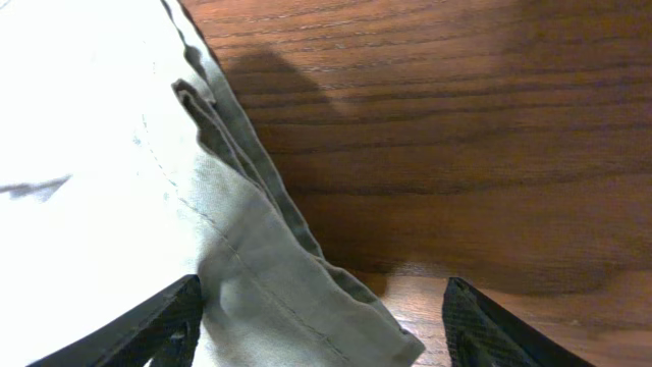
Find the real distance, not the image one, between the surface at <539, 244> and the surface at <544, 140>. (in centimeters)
3.6 centimeters
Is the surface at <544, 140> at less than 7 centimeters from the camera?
no
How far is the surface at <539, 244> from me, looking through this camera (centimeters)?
11.2 centimeters
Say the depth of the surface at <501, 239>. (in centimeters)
11.5 centimeters
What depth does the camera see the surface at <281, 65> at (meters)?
0.134 meters
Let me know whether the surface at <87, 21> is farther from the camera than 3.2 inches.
yes
